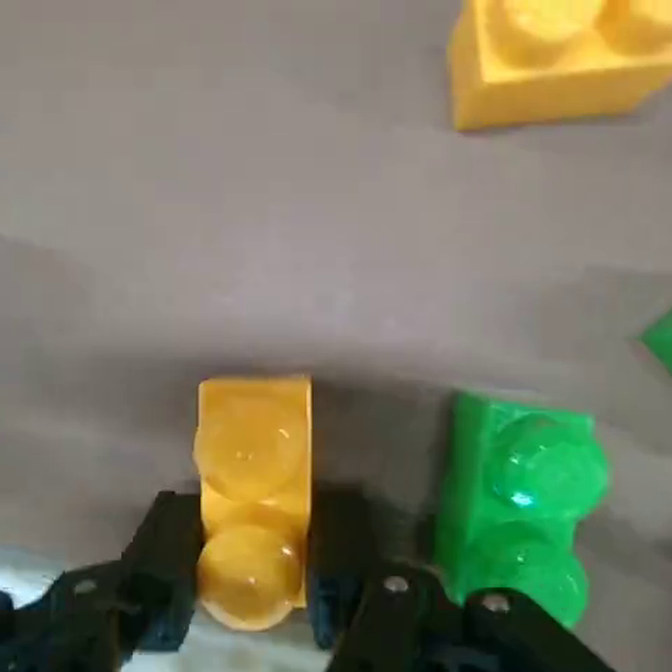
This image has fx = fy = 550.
<question>The gripper is over the yellow block at [254, 431] and must go to the green block at [527, 466]. Which way across the image should it move, left or right?</question>
<answer>Right</answer>
<question>Compared with the green block at [527, 466], which side edge of the frame is the yellow block at [254, 431] farther from, right or left?</question>
<answer>Right</answer>
